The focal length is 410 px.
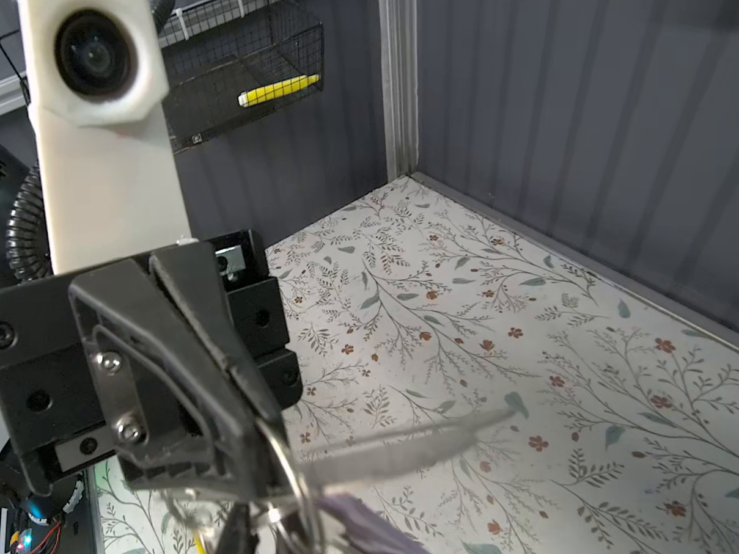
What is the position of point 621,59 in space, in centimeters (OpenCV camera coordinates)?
(27.0, -22.6, 55.5)

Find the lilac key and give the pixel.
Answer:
(379, 538)

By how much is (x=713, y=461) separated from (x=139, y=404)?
1.755ft

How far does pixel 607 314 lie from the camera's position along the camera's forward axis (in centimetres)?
59.8

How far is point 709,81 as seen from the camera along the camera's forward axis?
1.667 feet

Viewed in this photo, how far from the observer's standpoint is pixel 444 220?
2.531 ft

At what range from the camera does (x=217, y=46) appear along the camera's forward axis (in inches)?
23.32

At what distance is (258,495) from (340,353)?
1.692 ft

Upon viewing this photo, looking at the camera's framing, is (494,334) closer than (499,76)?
Yes

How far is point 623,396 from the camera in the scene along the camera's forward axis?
51.9 cm

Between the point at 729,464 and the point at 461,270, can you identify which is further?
the point at 461,270

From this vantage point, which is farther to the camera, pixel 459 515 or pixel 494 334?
pixel 494 334

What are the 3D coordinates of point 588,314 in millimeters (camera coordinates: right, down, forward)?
(263, 46, 602)

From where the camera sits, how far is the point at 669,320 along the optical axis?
0.59 meters

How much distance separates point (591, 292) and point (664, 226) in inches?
4.04

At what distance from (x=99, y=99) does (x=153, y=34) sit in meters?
0.02

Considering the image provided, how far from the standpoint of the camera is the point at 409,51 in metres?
0.79

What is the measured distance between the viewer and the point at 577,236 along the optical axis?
0.71 metres
